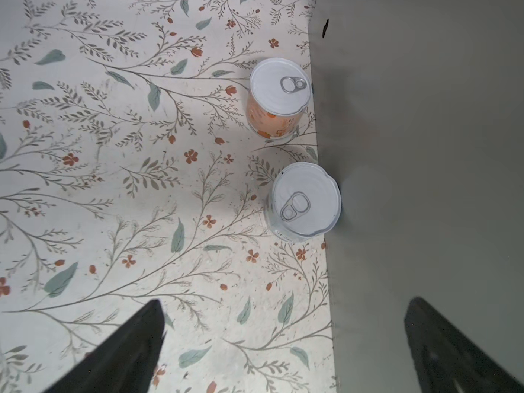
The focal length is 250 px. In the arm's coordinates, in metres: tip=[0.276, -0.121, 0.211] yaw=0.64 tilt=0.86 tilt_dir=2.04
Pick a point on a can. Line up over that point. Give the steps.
Can: pixel (302, 203)
Going straight down, the gripper lands at: (247, 291)
Offset right in the image ≈ 0.049 m
Offset up in the image ≈ 0.079 m
Image right, in the arm's axes = (cos(yaw), sin(yaw)) = (cos(0.64), sin(0.64)) = (0.802, 0.597)
Image up, in the arm's axes = (-sin(yaw), cos(yaw)) = (-0.597, 0.802)
Move = offset right × image right + offset up × image up = 0.049 × (0.802, 0.597) + 0.079 × (-0.597, 0.802) = (-0.008, 0.093) m
Goal = tip + move = (0.276, -0.121) + (-0.008, 0.093) = (0.268, -0.028) m
Distance to move = √((-0.008)² + 0.093²) = 0.093 m
Lined up before the move (within 0.02 m)? 0.093 ≥ 0.02, so no
